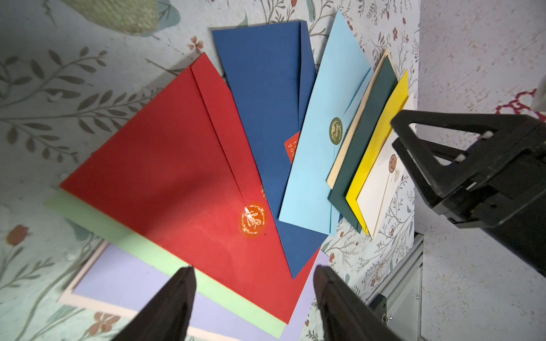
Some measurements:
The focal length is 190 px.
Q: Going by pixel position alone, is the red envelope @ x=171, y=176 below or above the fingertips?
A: Above.
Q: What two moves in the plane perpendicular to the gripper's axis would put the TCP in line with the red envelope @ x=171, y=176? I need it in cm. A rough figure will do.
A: 6 centimetres to the left; 3 centimetres up.
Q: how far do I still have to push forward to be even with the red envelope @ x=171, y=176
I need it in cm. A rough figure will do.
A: 5 centimetres.
